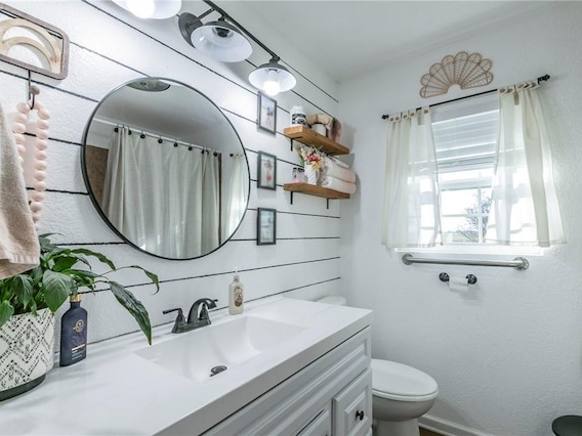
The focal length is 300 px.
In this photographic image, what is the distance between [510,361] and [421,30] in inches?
81.8

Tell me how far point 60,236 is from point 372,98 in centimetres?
212

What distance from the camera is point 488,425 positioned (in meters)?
1.73

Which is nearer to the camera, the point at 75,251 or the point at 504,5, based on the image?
the point at 75,251

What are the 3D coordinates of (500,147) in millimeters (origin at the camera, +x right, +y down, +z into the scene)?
(1232, -412, 1698)

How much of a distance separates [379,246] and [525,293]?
35.1 inches

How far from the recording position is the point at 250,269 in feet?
5.26

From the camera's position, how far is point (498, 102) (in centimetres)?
176

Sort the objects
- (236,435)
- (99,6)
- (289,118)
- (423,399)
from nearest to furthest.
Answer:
(236,435)
(99,6)
(423,399)
(289,118)

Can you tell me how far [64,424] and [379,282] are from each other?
6.31 ft

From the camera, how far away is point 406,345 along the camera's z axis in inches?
80.4

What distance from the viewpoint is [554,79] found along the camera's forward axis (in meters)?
1.61

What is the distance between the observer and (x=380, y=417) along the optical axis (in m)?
1.61

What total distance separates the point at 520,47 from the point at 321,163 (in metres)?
1.36

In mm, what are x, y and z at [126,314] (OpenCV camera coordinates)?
(-595, 351, 1091)

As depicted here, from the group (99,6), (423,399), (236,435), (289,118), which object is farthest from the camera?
(289,118)

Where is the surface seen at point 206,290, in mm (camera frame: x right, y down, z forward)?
(-388, 333, 1375)

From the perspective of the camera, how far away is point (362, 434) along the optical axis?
132 centimetres

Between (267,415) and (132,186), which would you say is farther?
(132,186)

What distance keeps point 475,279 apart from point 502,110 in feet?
3.38

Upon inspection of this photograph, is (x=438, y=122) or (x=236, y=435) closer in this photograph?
(x=236, y=435)

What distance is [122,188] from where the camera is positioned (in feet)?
3.58

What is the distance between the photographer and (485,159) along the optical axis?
6.04ft
